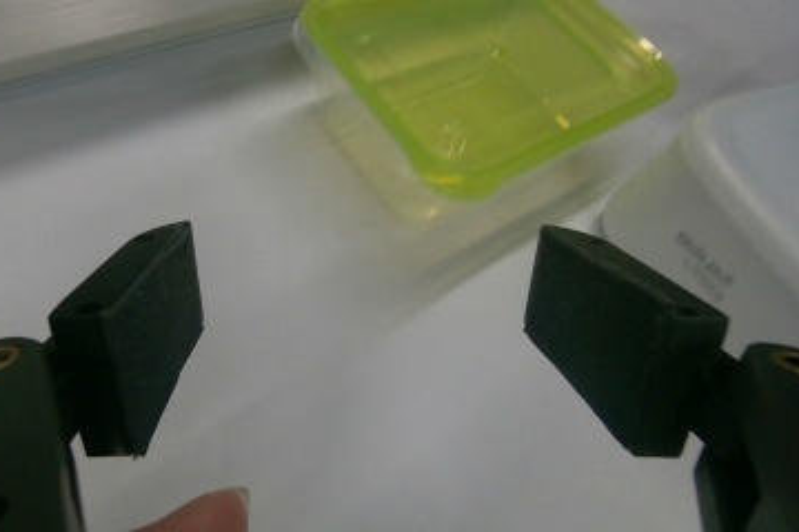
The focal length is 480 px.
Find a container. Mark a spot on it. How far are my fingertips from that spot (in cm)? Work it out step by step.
Where the fingertips would meet: at (354, 245), depth ≈ 10.8 cm
Container: at (471, 83), depth ≈ 25.5 cm
Forward = object depth - fingertip depth = 25.5 - 10.8 = 14.7 cm
Right of the fingertips ≈ 6.9 cm
Down from the fingertips ≈ -9.3 cm
Total distance = √(forward² + right² + down²) = √(14.7² + 6.9² + (-9.3)²) = 18.7 cm
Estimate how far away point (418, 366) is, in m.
0.18
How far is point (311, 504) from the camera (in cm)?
15.2
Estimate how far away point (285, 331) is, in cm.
17.8
